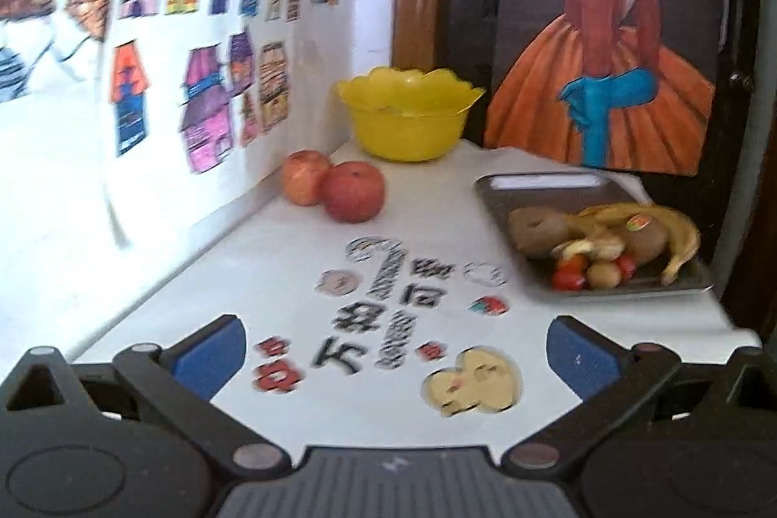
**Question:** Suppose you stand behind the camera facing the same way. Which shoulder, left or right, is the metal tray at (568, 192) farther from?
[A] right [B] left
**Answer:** [B] left

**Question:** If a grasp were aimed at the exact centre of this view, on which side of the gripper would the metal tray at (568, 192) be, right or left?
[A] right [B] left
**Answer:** [A] right

